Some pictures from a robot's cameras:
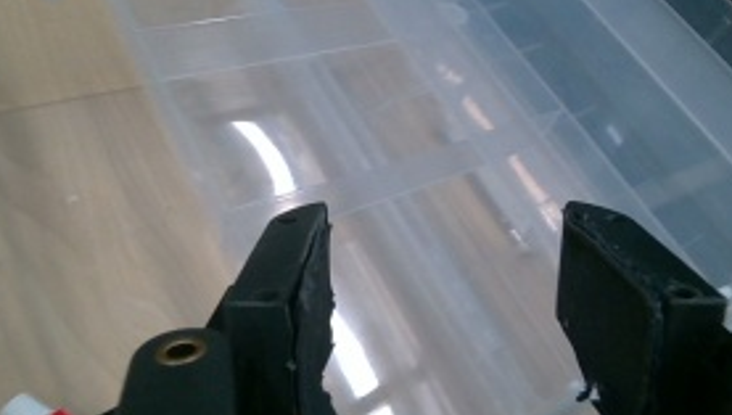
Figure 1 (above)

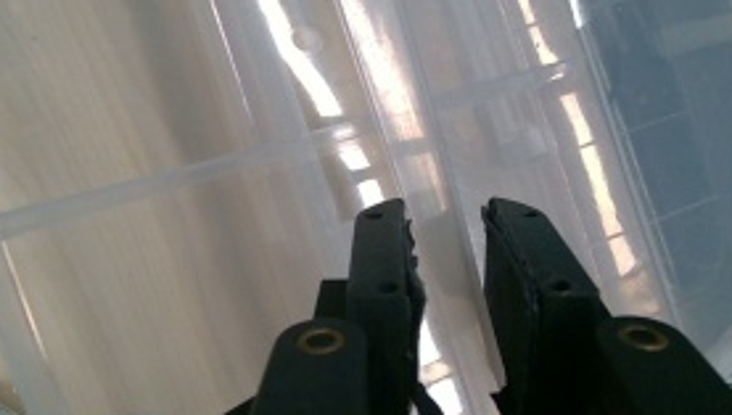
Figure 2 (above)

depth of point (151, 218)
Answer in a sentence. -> From where the picture was taken, point (151, 218) is about 25.6 centimetres away.
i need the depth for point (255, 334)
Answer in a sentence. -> The camera depth at point (255, 334) is 26.5 centimetres.
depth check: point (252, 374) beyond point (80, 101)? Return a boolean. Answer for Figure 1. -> false
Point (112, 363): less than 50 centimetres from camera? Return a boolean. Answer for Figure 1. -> true
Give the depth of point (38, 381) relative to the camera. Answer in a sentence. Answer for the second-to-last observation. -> The camera sees point (38, 381) at a depth of 27.4 centimetres.
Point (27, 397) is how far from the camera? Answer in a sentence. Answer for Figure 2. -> Point (27, 397) appears at a camera distance of 23.4 centimetres.
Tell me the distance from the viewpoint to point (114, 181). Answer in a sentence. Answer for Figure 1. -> The camera sees point (114, 181) at a depth of 33.9 centimetres.
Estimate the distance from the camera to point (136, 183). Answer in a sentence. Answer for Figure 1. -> The range from the camera to point (136, 183) is 34.2 centimetres.
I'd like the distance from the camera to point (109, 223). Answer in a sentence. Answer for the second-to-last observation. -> In camera coordinates, point (109, 223) has a depth of 32.5 centimetres.
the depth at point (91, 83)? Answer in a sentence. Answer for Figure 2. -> The depth of point (91, 83) is 25.4 centimetres.
